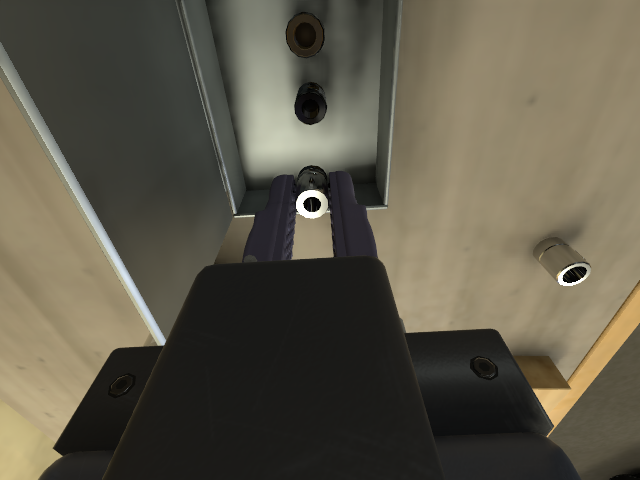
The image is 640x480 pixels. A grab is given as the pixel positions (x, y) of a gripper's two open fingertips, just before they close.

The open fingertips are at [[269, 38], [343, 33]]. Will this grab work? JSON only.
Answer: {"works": true}

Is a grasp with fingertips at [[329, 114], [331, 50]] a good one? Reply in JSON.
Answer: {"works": false, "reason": "finger_hits_object"}

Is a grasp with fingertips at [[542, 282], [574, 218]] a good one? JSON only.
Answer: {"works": true}

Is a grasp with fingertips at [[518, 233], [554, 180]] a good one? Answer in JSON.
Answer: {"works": false, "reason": "misses"}

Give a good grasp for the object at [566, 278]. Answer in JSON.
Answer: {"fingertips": [[526, 270], [581, 234]]}

